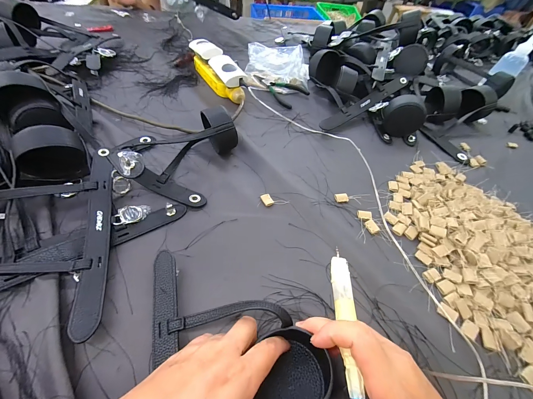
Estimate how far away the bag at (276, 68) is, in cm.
57.9
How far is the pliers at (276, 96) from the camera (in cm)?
57.0
